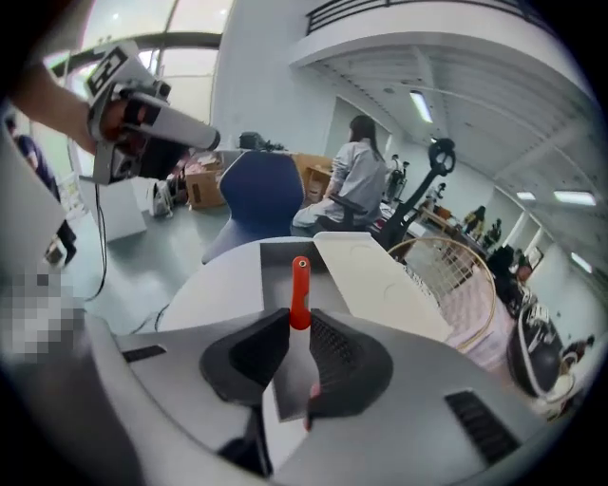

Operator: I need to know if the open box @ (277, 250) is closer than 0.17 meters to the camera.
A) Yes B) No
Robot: B
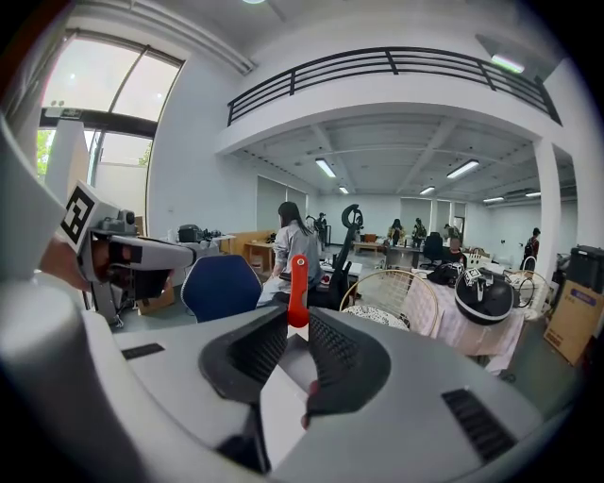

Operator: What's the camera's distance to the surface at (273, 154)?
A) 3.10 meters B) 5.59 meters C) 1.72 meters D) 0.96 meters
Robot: A
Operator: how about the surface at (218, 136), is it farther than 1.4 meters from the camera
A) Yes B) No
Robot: A
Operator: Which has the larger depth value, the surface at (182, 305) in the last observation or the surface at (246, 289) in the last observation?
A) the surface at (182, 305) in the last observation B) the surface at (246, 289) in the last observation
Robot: A
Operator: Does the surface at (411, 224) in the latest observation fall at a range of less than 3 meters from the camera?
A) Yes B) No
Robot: B
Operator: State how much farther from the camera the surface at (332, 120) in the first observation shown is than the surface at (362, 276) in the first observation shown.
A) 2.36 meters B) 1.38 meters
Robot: A
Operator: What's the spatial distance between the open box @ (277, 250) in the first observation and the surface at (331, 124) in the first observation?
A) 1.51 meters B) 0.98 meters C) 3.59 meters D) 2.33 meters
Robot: C
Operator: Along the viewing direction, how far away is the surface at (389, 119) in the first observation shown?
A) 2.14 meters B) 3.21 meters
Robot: B
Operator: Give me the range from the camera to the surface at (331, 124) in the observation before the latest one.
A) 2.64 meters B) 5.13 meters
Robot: A
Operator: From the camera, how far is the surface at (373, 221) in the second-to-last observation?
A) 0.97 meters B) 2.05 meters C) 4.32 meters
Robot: A
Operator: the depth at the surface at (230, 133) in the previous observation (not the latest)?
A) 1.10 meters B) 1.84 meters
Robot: B
